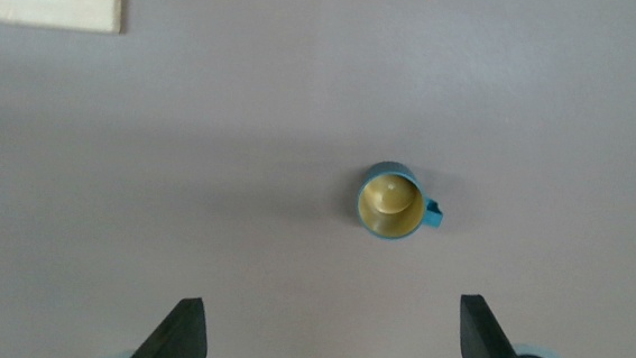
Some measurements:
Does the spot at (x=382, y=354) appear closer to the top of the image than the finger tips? no
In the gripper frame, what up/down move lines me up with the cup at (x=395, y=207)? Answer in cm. 7.2 cm down
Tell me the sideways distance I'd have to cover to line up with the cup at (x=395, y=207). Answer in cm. 6.1 cm to the right
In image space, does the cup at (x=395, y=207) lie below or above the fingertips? above
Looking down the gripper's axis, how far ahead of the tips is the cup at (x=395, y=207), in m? 0.424 m
